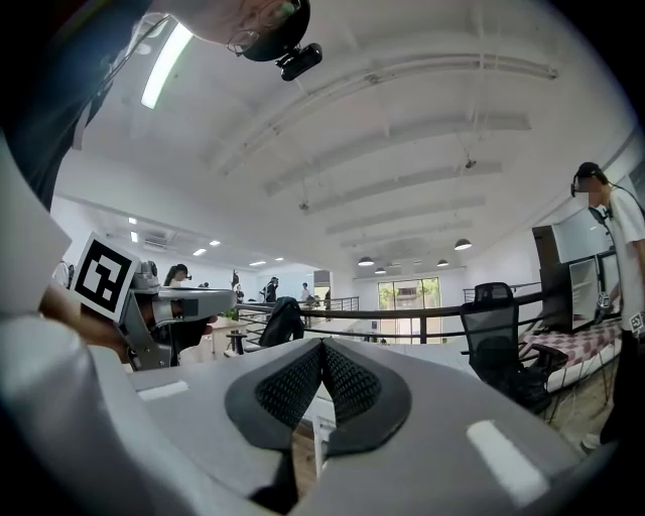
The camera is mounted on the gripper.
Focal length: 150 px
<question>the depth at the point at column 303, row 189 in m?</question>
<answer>3.34</answer>
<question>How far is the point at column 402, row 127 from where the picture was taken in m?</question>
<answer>1.80</answer>
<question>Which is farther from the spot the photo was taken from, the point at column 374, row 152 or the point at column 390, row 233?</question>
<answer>point at column 390, row 233</answer>
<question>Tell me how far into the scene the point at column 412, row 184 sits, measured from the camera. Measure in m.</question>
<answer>3.00</answer>
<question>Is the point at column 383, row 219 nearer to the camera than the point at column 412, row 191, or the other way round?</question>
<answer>point at column 412, row 191</answer>
